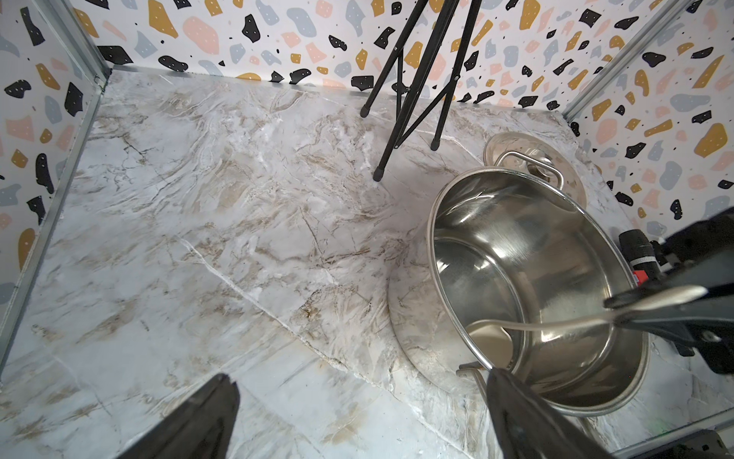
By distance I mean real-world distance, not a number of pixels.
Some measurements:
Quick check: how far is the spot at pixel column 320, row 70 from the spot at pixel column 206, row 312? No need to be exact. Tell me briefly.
0.52 m or so.
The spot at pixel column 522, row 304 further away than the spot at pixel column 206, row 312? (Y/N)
Y
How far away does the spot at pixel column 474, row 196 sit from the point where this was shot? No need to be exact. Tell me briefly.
Somewhere near 0.36 m.
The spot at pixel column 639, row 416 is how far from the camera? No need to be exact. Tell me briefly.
Around 0.41 m.
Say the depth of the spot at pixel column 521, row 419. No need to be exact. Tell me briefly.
0.07 m or so.
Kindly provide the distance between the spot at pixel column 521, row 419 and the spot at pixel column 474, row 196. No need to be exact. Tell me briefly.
Roughly 0.33 m in a straight line.
